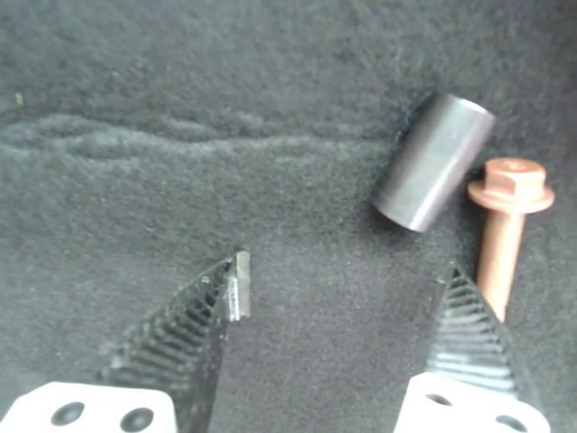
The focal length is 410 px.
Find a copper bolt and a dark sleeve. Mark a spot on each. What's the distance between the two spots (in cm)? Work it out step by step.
Copper bolt: at (505, 225), depth ≈ 12.6 cm
Dark sleeve: at (434, 162), depth ≈ 11.4 cm
Difference in the image plane ≈ 3.2 cm
Depth difference = 12.6 - 11.4 = 1.2 cm
Straight-line distance = √(difference in the image plane² + depth difference²) = √(3.2² + 1.2²) = 3.4 cm
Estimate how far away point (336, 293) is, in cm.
14.2
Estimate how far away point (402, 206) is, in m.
0.12
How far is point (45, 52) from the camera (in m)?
0.11
